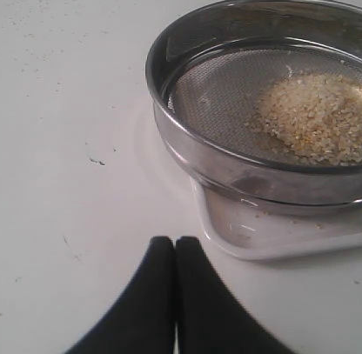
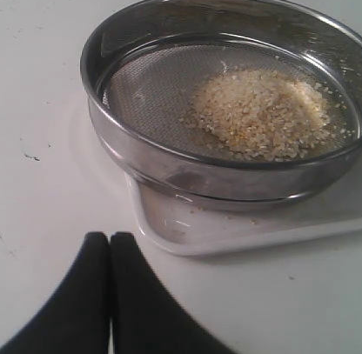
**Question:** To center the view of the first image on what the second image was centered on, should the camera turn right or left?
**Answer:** right

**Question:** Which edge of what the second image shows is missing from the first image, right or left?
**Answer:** right

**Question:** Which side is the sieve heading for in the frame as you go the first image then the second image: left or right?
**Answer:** left

